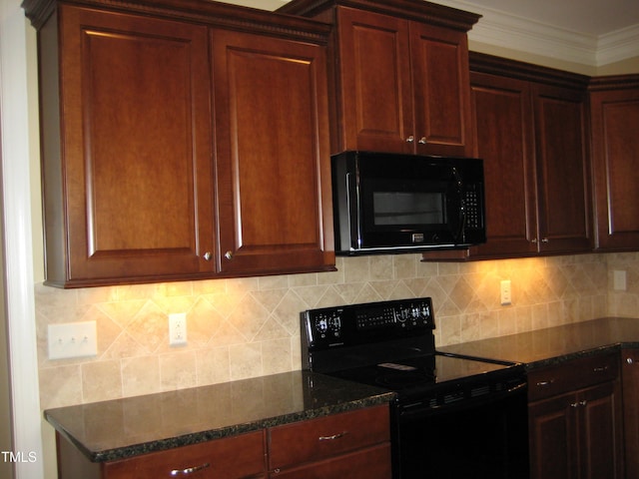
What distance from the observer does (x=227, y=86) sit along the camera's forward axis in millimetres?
2061

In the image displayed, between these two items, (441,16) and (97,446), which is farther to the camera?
(441,16)

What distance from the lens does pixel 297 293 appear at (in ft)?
8.29

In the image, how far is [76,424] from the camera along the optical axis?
1837 millimetres

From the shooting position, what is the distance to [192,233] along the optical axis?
77.9 inches

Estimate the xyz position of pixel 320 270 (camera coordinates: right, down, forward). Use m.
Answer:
(0.01, 0.12, 2.26)

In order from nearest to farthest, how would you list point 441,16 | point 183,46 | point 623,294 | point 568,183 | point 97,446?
point 97,446
point 183,46
point 441,16
point 568,183
point 623,294

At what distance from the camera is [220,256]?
2.03 metres

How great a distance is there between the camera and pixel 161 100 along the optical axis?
1937mm

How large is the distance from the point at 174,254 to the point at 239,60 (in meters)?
0.71

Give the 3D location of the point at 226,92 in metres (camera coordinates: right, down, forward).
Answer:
(-0.31, -0.50, 2.06)

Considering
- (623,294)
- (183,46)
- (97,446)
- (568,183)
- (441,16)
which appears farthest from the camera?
(623,294)

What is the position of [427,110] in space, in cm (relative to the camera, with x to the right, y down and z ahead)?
(44, -52, 246)

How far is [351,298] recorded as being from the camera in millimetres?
2697

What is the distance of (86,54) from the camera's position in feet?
5.98

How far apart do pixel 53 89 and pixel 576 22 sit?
2.89m

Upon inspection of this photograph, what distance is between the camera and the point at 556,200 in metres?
3.10

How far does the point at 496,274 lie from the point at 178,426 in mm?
2030

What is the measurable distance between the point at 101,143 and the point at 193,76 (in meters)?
0.38

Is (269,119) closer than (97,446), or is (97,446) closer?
(97,446)

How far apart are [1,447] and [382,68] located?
1.94 meters

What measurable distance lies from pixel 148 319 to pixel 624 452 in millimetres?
2322

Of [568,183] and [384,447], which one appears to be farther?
[568,183]
